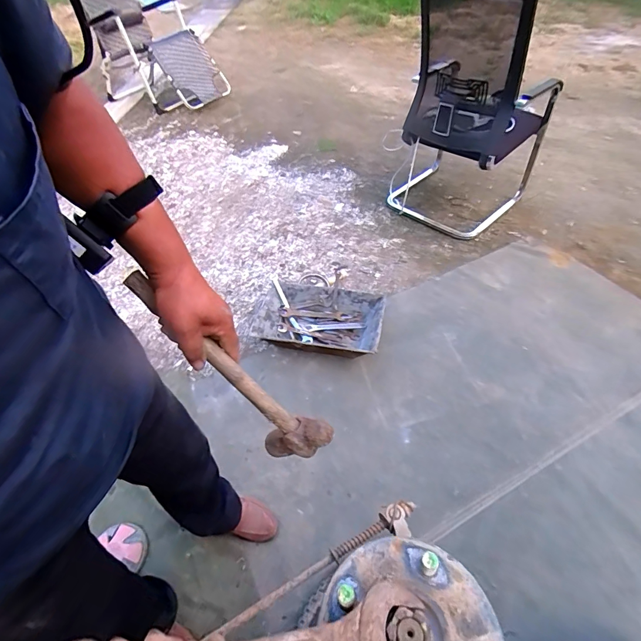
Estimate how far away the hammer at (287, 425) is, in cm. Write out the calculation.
Opposite edges: (124, 281), (327, 445)
Physical size across the view ≈ 32.7 cm
Size in the image = √((327 - 124)² + (445 - 281)²) = 261 px
Focal length ≈ 370 px
Depth = focal length × physical size / size in the image = 370 × 32.7 / 261 = 46.4 cm
